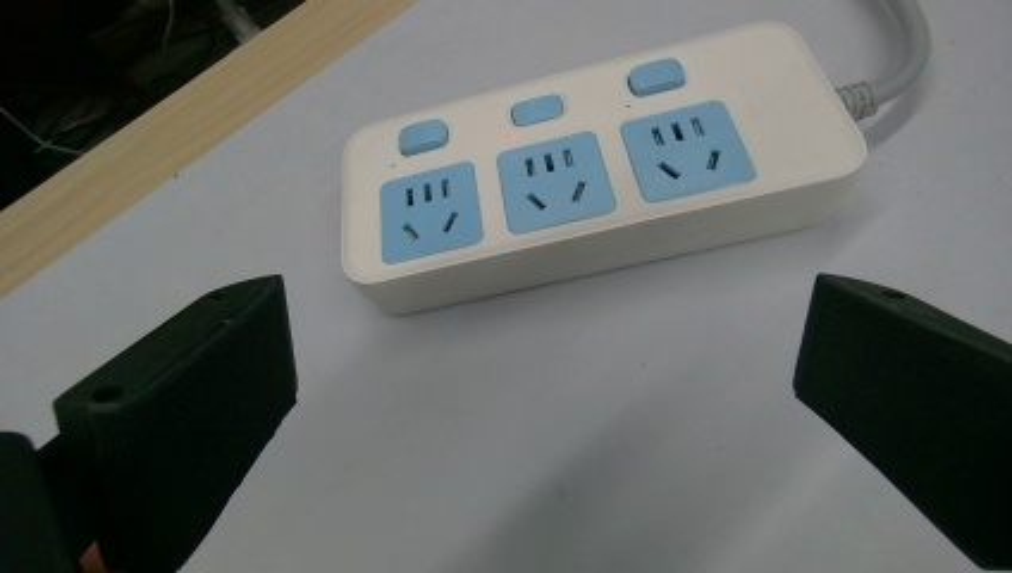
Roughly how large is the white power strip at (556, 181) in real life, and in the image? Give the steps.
Actual size: about 16.5 cm
Edge pixels: (344, 236), (843, 108)
Size in pixels = sqrt((843 - 344)^2 + (236 - 108)^2) = 515 px
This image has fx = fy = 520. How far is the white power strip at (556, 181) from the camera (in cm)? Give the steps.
Depth = focal length * actual size / size in pixels = 520 * 16.5 / 515 = 16.7 cm
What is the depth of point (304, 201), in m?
0.227
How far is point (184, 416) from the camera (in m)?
0.064
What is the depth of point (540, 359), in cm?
17.3
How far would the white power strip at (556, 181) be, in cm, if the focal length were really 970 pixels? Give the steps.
Depth = focal length * actual size / size in pixels = 970 * 16.5 / 515 = 31.1 cm
